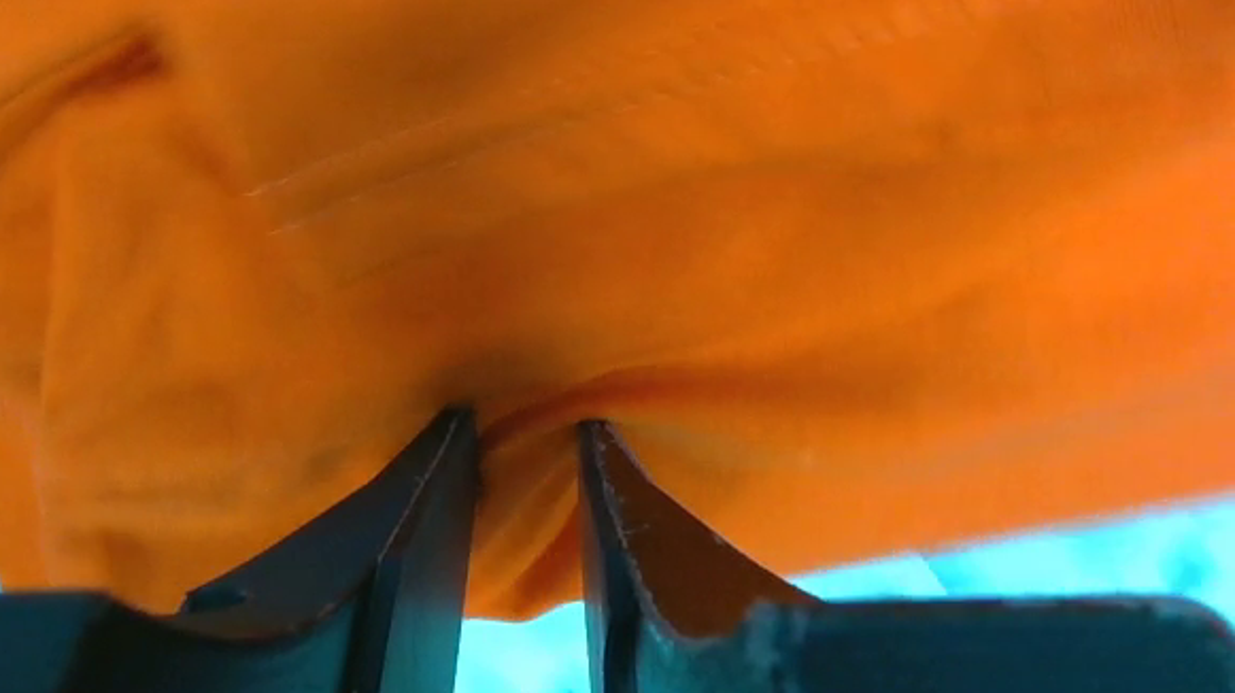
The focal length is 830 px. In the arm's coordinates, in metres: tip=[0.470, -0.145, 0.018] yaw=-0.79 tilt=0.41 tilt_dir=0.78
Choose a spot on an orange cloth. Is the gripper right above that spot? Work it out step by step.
Orange cloth: at (764, 120)
Spot straight below the gripper: (522, 424)
Error right in the image ≈ 0.037 m
Error up in the image ≈ 0.055 m
Image right, in the arm's axes = (cos(yaw), sin(yaw)) = (cos(-0.79), sin(-0.79)) = (0.704, -0.710)
Image up, in the arm's axes = (-sin(yaw), cos(yaw)) = (0.710, 0.704)
Move = error right × image right + error up × image up = 0.037 × (0.704, -0.710) + 0.055 × (0.710, 0.704) = (0.065, 0.012) m
Goal = tip + move = (0.470, -0.145) + (0.065, 0.012) = (0.535, -0.133) m
Length of the move = √(0.065² + 0.012²) = 0.066 m
Lined up (within 0.02 m)? 0.066 ≥ 0.02, so no
